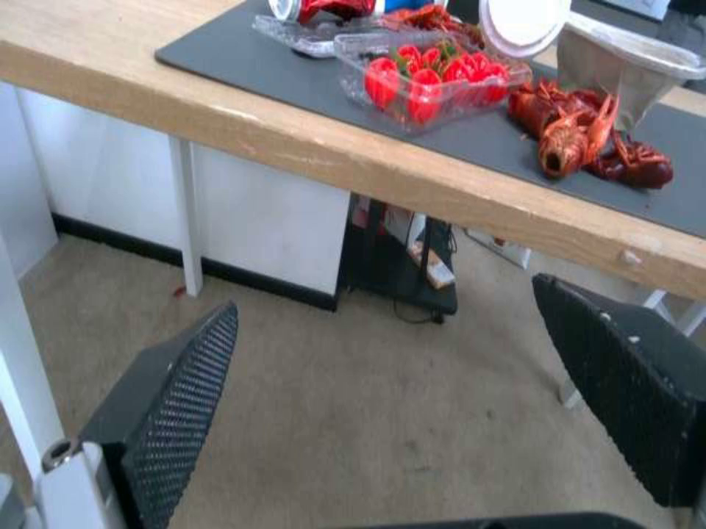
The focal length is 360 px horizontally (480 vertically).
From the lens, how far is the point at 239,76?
0.251 meters

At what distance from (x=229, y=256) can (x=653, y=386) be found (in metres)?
1.120

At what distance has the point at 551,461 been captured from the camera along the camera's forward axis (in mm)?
1000

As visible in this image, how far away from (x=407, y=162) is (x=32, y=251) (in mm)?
1235

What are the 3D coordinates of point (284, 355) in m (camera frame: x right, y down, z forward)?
(-0.203, 0.173, 1.013)

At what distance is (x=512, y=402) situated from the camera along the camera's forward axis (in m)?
1.102

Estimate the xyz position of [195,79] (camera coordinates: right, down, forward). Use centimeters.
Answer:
(-10.8, -9.8, 23.6)

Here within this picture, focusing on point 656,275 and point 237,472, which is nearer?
point 656,275

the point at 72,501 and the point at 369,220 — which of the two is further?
the point at 369,220

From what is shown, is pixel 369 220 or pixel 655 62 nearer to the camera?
pixel 655 62

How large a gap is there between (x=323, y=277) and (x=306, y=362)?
20.8cm

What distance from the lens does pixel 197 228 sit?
99.3 cm

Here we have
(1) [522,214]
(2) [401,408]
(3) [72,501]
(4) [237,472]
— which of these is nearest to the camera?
(3) [72,501]

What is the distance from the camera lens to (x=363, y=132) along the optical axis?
24.2 centimetres

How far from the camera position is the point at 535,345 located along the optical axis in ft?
4.229

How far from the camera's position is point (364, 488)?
833 millimetres

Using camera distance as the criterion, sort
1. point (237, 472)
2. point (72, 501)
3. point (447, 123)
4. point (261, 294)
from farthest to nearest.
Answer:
point (261, 294) > point (237, 472) > point (447, 123) > point (72, 501)

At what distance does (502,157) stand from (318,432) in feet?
2.468

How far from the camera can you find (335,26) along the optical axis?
0.382 meters

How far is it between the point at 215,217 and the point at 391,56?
0.845m

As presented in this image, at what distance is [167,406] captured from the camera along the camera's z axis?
8.0 cm

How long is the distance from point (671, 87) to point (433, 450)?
0.778 metres

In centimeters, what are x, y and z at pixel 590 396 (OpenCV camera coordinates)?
(6.0, 2.3, 9.2)
